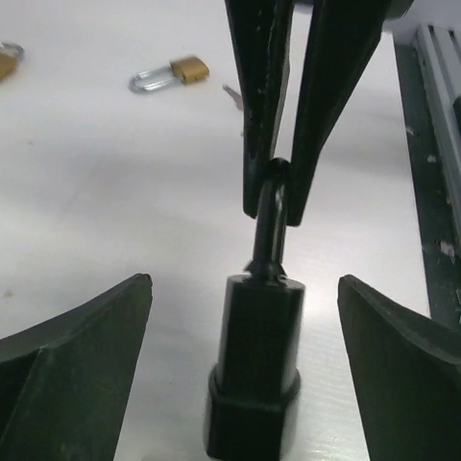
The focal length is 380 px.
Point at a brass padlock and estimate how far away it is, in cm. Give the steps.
Position in the image: (186, 71)
Edges: (130, 86), (206, 65)
Size in the image = √((206 - 130)² + (86 - 65)²) = 79 px
True size ≈ 7.4 cm
Depth = focal length × true size / size in the image = 380 × 7.4 / 79 = 35.6 cm
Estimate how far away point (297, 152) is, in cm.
10.8
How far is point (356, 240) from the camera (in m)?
0.258
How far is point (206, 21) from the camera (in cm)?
44.6
